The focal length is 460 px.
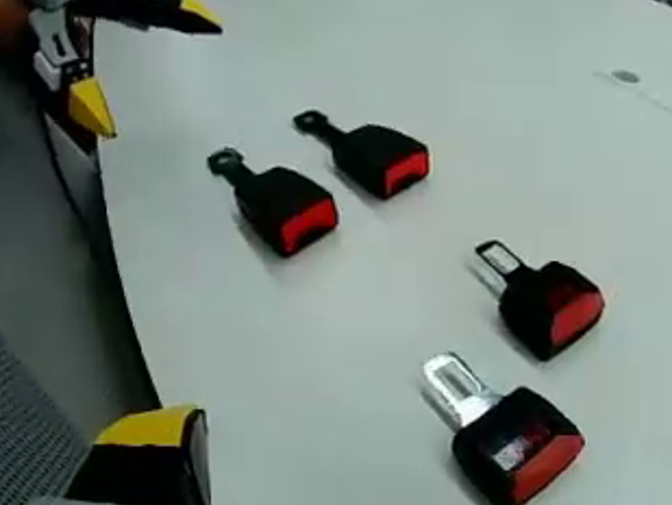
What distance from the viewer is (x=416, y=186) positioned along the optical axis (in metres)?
0.394

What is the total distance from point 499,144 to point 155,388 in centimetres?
37.9

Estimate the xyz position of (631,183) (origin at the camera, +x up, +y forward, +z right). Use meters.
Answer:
(0.065, 0.374, 0.281)

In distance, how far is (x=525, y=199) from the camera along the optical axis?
0.368m

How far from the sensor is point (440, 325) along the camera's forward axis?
284 millimetres

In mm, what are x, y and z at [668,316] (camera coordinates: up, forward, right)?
(-50, 259, 228)

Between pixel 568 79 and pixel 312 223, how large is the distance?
0.459 metres

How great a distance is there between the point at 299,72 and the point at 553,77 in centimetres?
35.6

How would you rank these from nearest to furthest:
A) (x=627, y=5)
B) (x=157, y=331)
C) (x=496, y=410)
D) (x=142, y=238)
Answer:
(x=496, y=410)
(x=157, y=331)
(x=142, y=238)
(x=627, y=5)

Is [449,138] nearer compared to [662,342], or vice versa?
[662,342]

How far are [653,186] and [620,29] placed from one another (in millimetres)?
602

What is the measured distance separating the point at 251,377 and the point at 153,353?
0.074 m

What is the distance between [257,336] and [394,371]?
91 millimetres

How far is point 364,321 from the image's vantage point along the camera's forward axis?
0.293 m

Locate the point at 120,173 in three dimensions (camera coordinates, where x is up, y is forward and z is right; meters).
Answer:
(0.078, 0.453, -0.236)

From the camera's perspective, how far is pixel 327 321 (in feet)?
0.974

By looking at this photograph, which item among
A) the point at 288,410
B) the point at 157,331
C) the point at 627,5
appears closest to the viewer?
the point at 288,410

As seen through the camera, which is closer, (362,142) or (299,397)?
(299,397)

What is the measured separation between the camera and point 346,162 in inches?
15.46

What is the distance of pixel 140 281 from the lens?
33.6cm

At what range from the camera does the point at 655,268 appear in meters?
0.293

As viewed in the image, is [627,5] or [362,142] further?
[627,5]

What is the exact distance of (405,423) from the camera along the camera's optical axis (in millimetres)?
239
